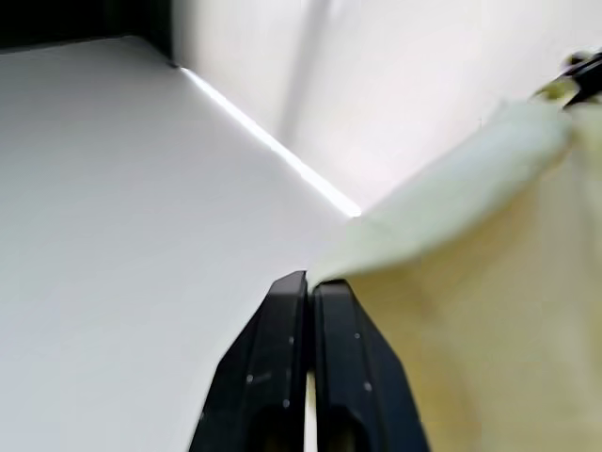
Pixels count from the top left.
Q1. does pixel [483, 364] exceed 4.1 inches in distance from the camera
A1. Yes

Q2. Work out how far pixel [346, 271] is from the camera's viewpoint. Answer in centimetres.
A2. 8.6

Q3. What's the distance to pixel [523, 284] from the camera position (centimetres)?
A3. 18.7

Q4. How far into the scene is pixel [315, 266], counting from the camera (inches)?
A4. 3.4

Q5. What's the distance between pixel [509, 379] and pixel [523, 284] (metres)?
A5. 0.061

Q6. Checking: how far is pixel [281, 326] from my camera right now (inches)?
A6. 2.6

